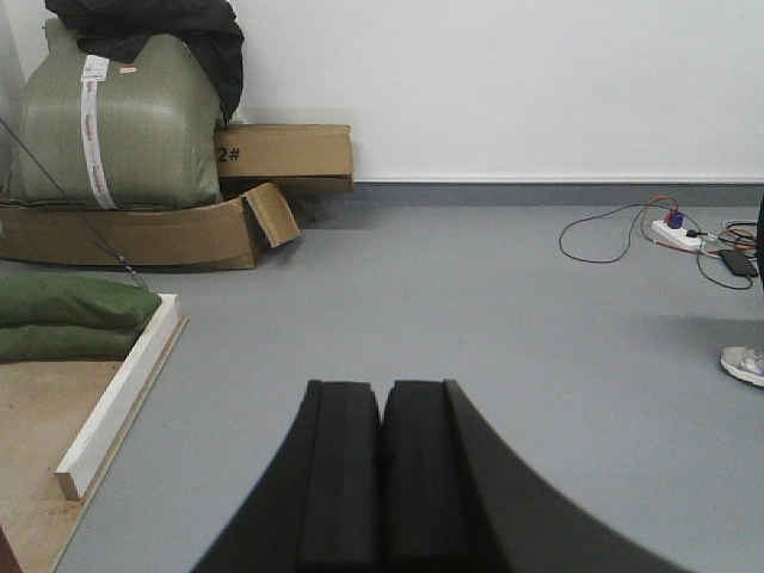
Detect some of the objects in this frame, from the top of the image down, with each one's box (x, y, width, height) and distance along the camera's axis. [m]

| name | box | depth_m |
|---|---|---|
| black jacket | [45, 0, 199, 117] | 1.933 |
| large green bag | [4, 19, 217, 190] | 1.830 |
| brown cardboard box | [215, 124, 138, 69] | 2.124 |
| brown cardboard box | [0, 184, 300, 85] | 1.954 |
| blue plug | [664, 210, 20, 19] | 2.252 |
| white power strip | [651, 220, 51, 31] | 2.185 |
| black power adapter | [717, 249, 41, 28] | 2.038 |
| dark green cushion | [0, 272, 161, 56] | 1.523 |
| large green bag | [0, 272, 161, 90] | 1.532 |
| white wooden beam | [55, 295, 130, 205] | 1.304 |
| wooden board | [0, 316, 185, 257] | 1.424 |
| dark green cushion | [0, 325, 143, 37] | 1.545 |

